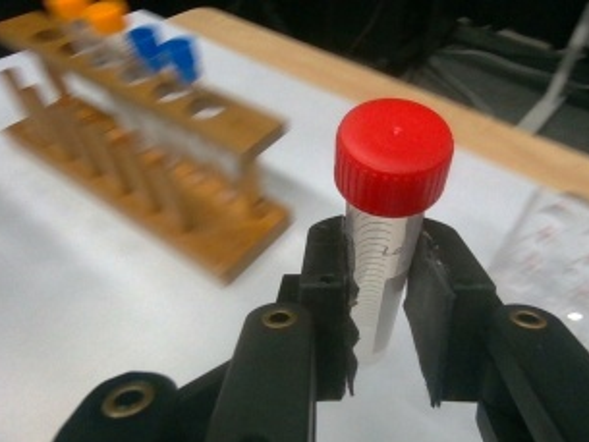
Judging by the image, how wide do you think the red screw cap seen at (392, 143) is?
18 mm.
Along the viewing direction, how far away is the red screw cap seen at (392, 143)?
65 mm.
